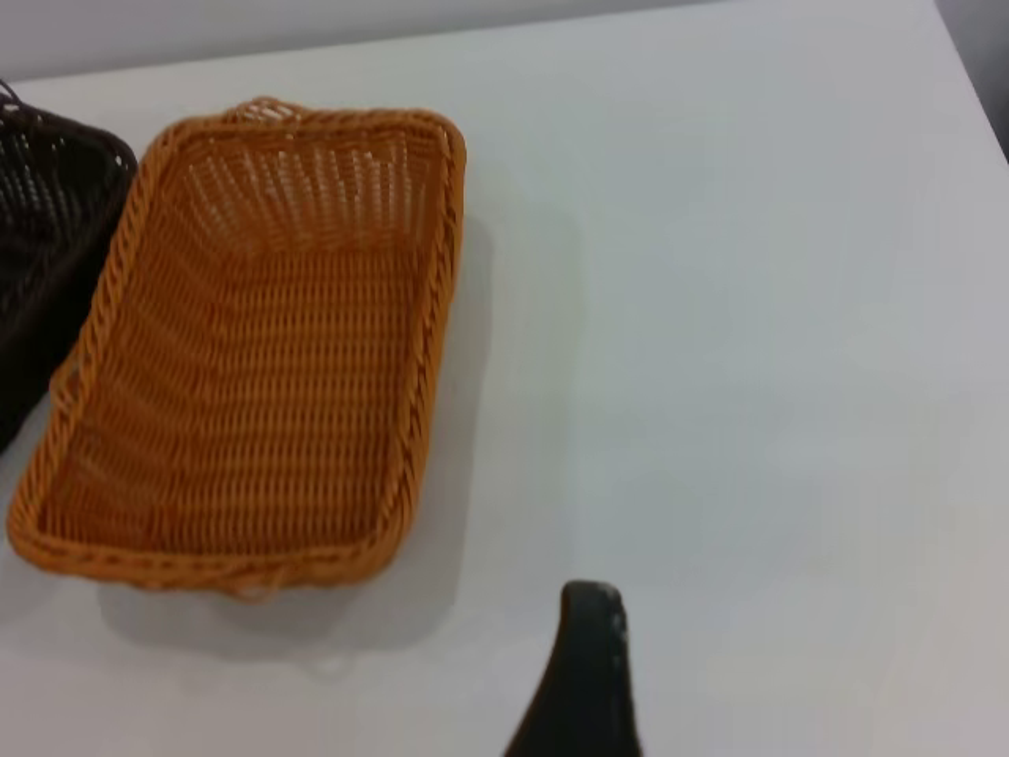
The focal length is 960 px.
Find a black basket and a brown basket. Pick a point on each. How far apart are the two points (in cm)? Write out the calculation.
Black basket: pixel (68, 172), depth ~ 65.5 cm
Brown basket: pixel (232, 448), depth ~ 56.3 cm
Offset in the image plane ~ 22.6 cm
Depth offset = 65.5 - 56.3 = 9.2 cm
Straight-line distance = sqrt(offset in the image plane**2 + depth offset**2) = sqrt(22.6**2 + 9.2**2) = 24.4 cm
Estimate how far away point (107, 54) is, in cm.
81.6
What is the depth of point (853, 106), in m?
0.668
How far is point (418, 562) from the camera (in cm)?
51.6
